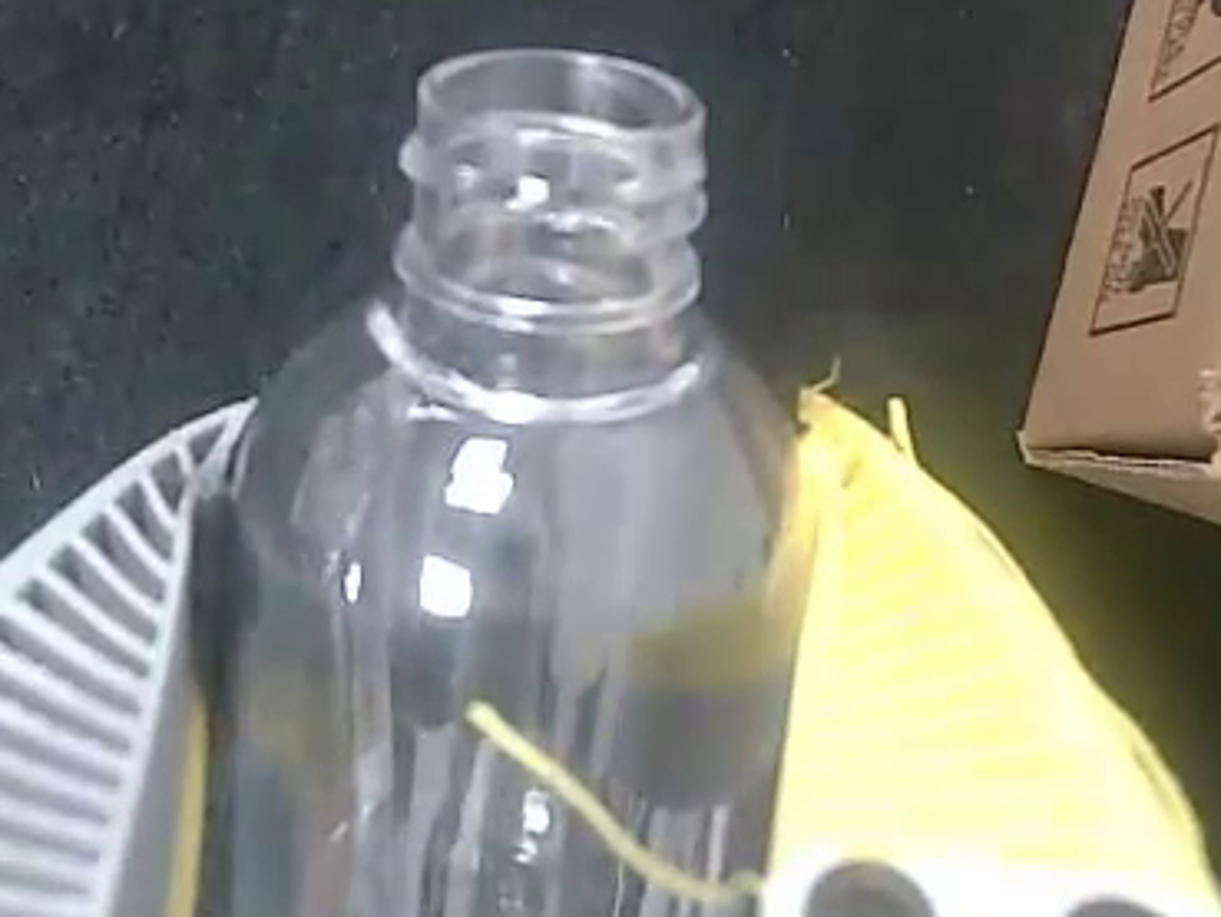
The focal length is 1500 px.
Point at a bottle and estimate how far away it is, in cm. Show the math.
Pixel: (511, 478)
Opposite edges: (243, 552), (805, 552)
Size in pixels = 805 - 243 = 562 px
Actual size ~ 4.1 cm
Depth = focal length * actual size / size in pixels = 1500 * 4.1 / 562 = 10.9 cm
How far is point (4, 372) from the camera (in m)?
0.192
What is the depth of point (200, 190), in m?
0.196
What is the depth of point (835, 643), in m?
0.101
